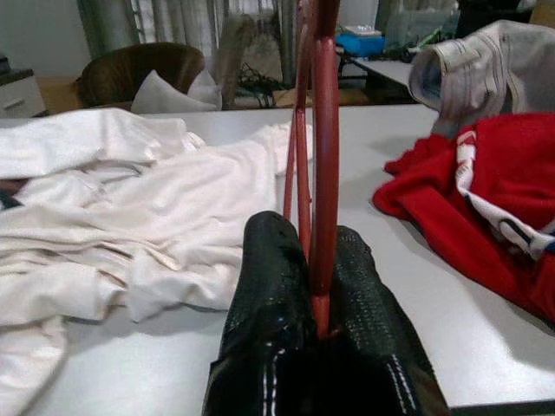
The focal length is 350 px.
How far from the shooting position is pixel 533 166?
1.148ft

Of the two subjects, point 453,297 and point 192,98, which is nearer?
point 453,297

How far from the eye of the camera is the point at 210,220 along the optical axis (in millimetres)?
377

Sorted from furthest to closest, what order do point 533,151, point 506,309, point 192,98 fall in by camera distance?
point 192,98 → point 533,151 → point 506,309

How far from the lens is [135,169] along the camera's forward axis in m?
0.42

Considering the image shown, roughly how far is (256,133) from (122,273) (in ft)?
1.25

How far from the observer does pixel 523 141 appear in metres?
0.37

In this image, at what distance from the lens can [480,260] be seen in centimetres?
30.9

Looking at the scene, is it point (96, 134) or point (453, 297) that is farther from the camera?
point (96, 134)

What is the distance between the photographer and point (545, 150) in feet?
1.15

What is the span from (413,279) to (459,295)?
0.123 feet

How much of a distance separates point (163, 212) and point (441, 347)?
28.9 centimetres

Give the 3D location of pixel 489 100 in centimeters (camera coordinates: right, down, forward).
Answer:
(26.8, -12.9, 44.0)

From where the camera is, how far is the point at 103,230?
0.32 metres

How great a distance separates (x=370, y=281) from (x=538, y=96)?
1.682 ft

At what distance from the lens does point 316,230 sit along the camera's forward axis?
64 mm

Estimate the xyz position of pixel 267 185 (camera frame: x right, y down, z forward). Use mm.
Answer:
(-10, -24, 452)

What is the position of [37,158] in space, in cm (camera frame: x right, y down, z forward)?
(-23.4, -4.6, 34.9)

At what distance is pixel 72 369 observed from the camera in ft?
0.78

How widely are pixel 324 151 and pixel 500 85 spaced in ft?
1.59

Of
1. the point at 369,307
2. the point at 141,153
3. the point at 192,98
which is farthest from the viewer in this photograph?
the point at 192,98

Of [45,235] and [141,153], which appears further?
[141,153]

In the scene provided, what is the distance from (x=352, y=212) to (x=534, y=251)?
0.18 metres
